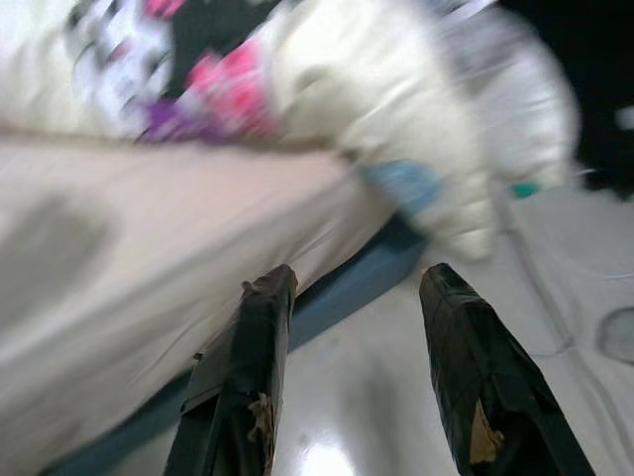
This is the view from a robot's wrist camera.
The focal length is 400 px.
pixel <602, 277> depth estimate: 80 centimetres
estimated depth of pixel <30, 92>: 37 centimetres
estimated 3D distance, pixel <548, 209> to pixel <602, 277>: 17 centimetres
